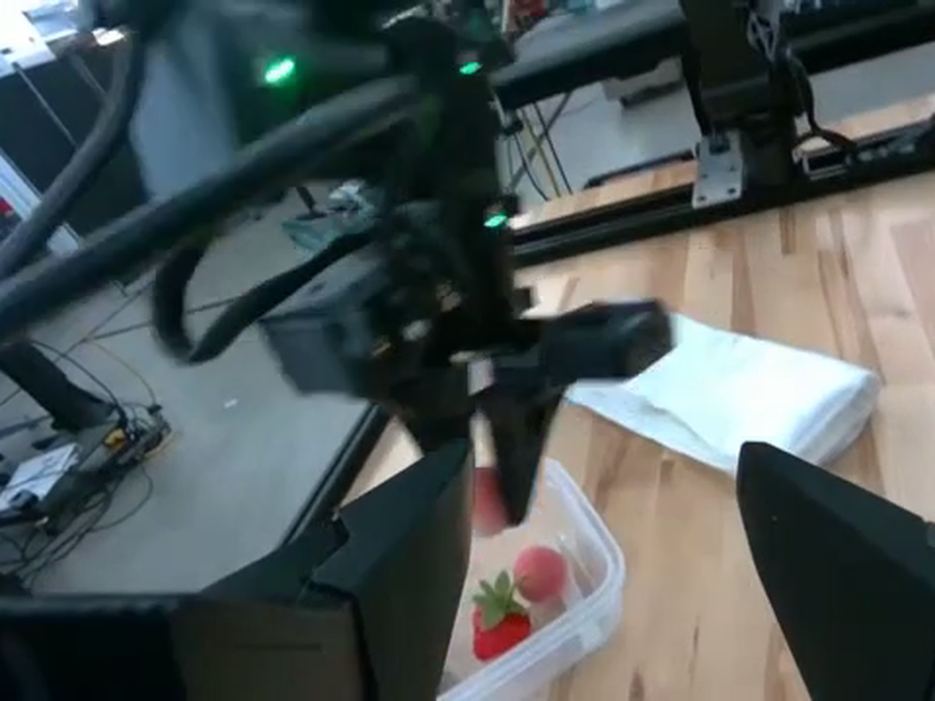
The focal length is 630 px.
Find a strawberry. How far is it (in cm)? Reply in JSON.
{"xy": [499, 616], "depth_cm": 34.4}
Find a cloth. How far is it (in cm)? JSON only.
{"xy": [733, 390], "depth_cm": 41.8}
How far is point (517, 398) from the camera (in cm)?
24.9
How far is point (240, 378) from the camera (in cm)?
301.2
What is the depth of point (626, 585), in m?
0.362
